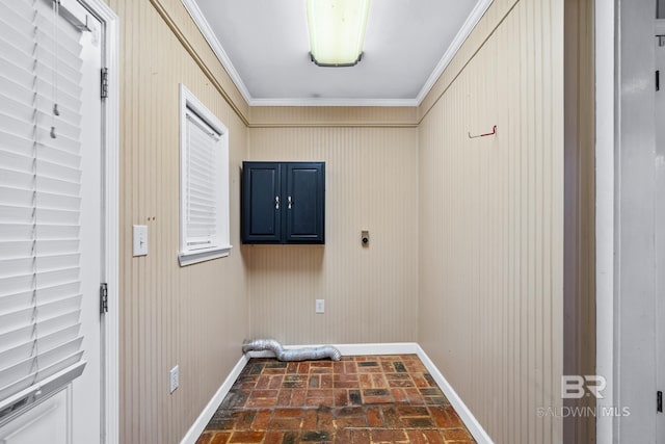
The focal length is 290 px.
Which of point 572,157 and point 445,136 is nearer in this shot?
point 572,157

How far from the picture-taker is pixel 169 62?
1544 millimetres

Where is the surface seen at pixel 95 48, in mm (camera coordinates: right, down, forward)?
(-847, -619, 1038)

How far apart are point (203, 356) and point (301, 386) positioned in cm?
88

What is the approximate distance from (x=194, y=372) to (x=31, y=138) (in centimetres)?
153

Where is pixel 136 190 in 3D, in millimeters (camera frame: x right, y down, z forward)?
(-846, -135, 1258)

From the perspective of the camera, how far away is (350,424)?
1912mm

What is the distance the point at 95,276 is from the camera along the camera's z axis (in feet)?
3.40

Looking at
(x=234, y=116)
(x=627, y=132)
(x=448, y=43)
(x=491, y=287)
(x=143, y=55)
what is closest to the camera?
(x=627, y=132)

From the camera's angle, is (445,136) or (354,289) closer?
(445,136)

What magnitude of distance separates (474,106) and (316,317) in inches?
91.6

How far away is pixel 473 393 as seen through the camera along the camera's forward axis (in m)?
1.84

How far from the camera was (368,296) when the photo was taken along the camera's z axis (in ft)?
9.88

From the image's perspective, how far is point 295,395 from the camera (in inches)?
88.4

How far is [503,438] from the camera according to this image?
1519 mm

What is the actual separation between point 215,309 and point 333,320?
1276 millimetres

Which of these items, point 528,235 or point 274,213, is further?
point 274,213

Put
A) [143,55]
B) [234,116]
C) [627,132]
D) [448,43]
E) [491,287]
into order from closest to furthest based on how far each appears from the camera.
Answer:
[627,132], [143,55], [491,287], [448,43], [234,116]

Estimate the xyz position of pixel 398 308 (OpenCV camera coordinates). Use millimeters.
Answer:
(683, 893, 3014)

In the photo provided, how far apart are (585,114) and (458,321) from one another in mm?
1473

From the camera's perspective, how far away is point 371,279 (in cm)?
302

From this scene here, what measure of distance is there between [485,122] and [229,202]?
1984 mm

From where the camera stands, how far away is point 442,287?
2.38 metres
